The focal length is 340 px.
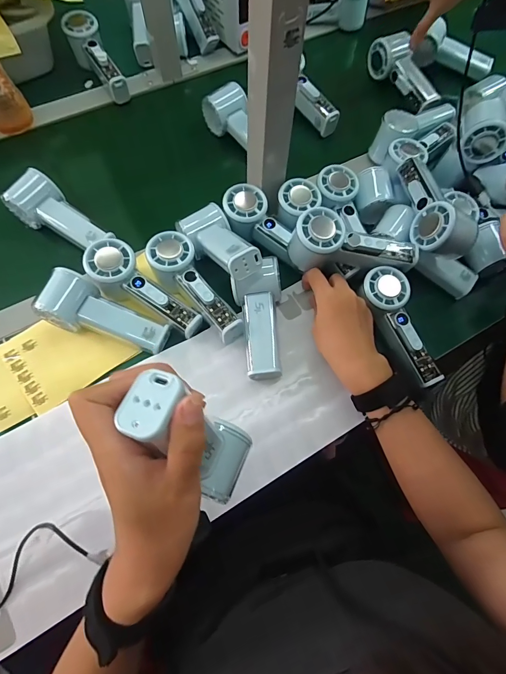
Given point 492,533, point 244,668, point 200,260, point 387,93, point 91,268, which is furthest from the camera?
point 387,93

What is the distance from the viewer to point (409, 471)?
1.158 feet

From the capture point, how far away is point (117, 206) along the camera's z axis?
1254 millimetres

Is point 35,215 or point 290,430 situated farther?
point 35,215

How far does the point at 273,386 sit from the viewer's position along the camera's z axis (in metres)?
0.412

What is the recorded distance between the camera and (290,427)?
395mm

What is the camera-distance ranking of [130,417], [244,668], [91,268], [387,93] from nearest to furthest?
[130,417]
[244,668]
[91,268]
[387,93]

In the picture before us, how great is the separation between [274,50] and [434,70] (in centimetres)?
51.1

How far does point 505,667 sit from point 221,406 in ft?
0.984

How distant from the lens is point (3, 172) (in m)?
0.636

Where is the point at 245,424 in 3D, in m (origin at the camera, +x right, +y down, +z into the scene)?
(-0.008, 0.102, 0.390)

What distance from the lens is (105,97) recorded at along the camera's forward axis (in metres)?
0.607

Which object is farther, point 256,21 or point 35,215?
point 35,215

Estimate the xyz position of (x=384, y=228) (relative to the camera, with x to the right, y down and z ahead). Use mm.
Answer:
(178, -145, 470)

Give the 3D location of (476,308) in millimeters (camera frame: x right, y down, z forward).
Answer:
(321, -40, 487)

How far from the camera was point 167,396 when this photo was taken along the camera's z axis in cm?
19.2

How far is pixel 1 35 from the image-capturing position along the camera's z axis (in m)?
0.529

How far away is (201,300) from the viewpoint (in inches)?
16.28

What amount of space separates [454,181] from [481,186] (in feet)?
0.201

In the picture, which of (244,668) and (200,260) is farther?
(200,260)

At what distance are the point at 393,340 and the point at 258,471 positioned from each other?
8.89 inches

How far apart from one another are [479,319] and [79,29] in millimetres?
776

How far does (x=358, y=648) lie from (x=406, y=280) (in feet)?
1.183
